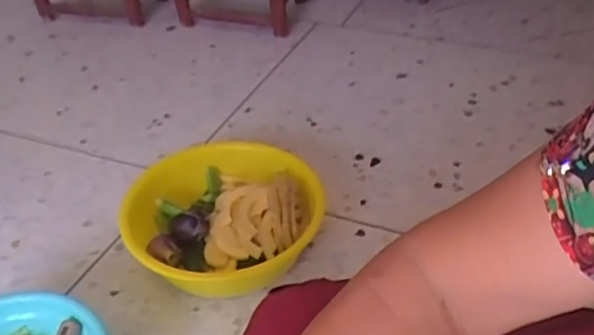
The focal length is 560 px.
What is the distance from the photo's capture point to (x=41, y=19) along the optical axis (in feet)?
7.64

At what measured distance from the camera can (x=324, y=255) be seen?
105.9cm

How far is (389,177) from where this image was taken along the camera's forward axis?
1.22 metres

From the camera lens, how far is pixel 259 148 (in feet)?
3.85

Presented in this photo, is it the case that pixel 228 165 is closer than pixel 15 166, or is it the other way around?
pixel 228 165

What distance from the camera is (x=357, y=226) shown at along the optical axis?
1.12 m

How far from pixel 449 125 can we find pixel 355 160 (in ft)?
0.87

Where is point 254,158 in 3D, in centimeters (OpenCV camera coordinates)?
(-8.8, -1.9, 117.2)

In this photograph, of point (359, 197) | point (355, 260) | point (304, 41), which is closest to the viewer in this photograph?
point (355, 260)

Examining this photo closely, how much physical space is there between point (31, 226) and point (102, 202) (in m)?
0.15

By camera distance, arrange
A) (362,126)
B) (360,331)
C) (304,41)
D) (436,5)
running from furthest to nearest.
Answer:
1. (436,5)
2. (304,41)
3. (362,126)
4. (360,331)

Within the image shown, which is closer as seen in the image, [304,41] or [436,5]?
[304,41]

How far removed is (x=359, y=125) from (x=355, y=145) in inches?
3.04

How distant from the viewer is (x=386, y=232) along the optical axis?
111.8 centimetres

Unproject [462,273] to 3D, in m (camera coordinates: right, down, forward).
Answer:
(0.096, 0.062, 0.327)

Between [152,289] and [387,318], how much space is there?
760 millimetres

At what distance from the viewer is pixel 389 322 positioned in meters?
0.32

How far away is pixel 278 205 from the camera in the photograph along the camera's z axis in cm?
101.2

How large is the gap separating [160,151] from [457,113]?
0.73 m

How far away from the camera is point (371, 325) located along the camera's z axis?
1.051 feet

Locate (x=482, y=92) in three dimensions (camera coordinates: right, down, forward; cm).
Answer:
(47.9, -19.5, 146.1)

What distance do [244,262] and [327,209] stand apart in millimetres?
249
